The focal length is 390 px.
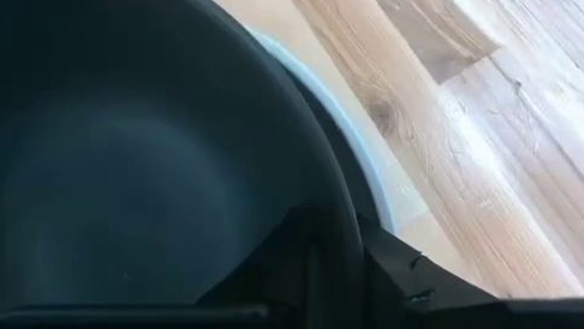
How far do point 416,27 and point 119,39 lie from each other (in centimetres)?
17.9

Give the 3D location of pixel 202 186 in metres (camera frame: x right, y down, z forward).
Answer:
(-0.032, 0.008, 0.140)

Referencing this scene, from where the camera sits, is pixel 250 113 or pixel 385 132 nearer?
pixel 250 113

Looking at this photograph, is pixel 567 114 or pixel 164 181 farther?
pixel 567 114

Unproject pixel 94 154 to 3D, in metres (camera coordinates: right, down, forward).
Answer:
(-0.074, -0.004, 0.144)

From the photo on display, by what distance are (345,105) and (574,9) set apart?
13.7 centimetres

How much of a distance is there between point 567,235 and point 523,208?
0.025 meters

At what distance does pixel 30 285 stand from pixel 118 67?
88 mm

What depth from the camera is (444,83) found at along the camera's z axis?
23.1 centimetres

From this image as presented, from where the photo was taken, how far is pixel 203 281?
0.140 m

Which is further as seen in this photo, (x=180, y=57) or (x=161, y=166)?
(x=161, y=166)

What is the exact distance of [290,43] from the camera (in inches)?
10.01

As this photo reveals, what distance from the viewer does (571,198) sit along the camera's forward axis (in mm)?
212

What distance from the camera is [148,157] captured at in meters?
0.142

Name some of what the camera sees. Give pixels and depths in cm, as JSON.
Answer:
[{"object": "top black bowl", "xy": [77, 177], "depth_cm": 14.4}]

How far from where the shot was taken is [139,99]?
5.44 inches

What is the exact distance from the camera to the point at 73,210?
14.4 cm

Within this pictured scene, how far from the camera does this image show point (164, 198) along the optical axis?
0.142 meters
